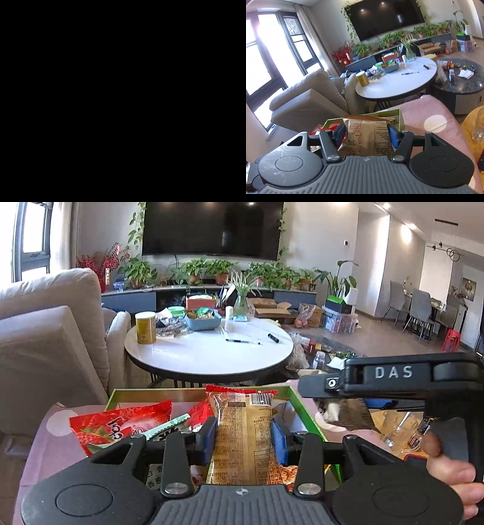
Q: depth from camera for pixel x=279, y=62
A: ~1.21 meters.
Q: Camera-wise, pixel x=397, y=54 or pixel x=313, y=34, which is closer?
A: Pixel x=397, y=54.
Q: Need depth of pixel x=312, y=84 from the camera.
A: ~0.56 meters.
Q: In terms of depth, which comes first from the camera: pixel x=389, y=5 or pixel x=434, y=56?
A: Pixel x=434, y=56.
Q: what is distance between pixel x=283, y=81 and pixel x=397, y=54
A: ~1.48 meters.
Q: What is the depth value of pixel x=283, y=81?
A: ~1.17 meters.
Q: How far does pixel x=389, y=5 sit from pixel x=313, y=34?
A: ~1.73 meters.
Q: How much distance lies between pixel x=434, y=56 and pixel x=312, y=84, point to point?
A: ~1.61 meters.
